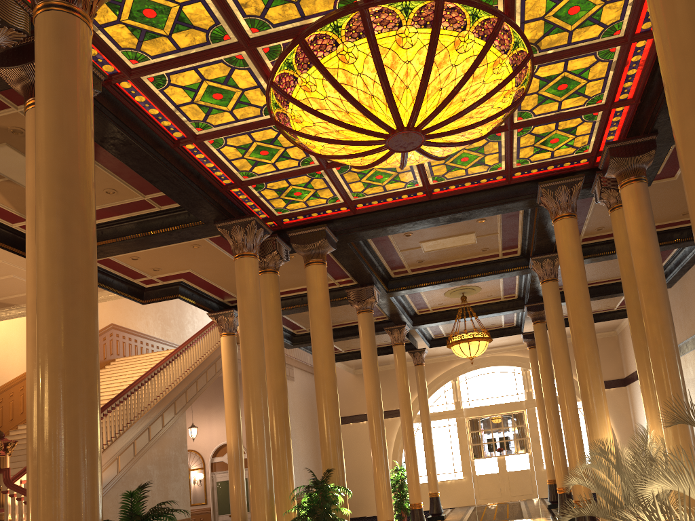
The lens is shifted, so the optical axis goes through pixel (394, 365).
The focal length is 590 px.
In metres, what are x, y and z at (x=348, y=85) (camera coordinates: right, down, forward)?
(-0.49, -2.78, 5.87)

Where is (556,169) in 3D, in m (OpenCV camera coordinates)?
(2.44, -3.01, 9.04)

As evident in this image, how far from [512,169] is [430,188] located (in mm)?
1246

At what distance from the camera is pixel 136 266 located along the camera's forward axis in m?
11.0

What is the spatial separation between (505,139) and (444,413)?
1755 centimetres

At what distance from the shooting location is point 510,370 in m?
24.6

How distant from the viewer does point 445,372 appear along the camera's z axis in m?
24.9

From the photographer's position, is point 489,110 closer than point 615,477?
Yes

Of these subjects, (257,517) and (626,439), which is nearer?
(257,517)

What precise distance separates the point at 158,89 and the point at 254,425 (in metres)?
4.36

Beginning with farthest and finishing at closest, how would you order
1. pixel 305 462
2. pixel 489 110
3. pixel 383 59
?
1. pixel 305 462
2. pixel 489 110
3. pixel 383 59

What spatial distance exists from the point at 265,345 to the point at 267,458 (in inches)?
77.7

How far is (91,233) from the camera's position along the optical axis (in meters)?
3.88

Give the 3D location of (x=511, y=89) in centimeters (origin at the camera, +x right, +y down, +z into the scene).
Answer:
(124, -303, 646)

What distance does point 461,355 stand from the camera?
1490cm

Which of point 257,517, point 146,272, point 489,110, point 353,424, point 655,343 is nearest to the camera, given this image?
point 489,110

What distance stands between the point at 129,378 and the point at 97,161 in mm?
10111

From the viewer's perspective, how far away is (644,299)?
7665mm

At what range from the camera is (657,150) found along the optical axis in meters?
8.23

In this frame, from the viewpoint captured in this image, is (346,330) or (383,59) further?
(346,330)

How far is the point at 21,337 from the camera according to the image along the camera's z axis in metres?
15.0

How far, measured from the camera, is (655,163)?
860 centimetres

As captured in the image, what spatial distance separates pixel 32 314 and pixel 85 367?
1.41 m
